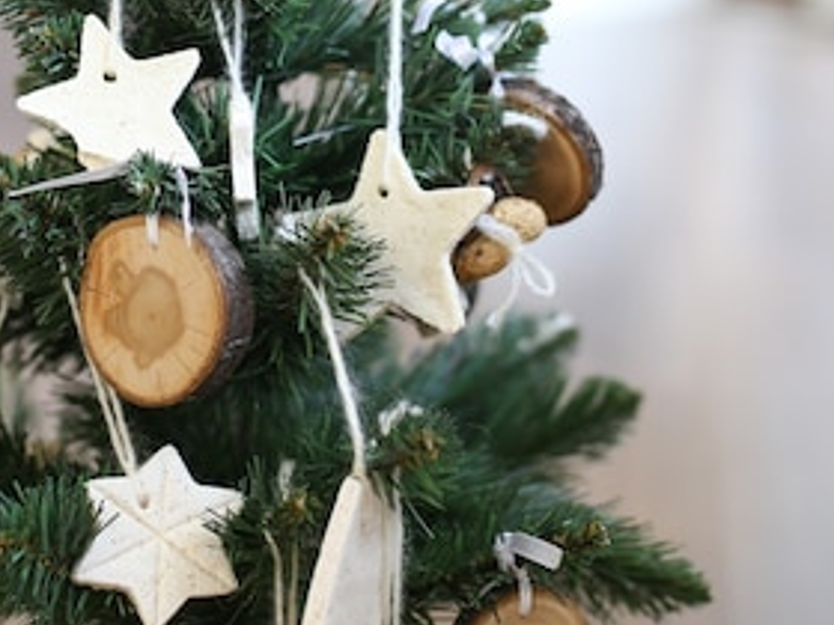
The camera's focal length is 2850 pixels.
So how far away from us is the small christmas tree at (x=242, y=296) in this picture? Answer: 91.7cm.
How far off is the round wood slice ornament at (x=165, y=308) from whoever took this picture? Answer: 91.7cm, roughly.
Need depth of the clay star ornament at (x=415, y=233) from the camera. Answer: The camera is 93.2cm from the clay star ornament at (x=415, y=233).
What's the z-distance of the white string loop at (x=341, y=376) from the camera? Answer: I'd say 91.5cm.
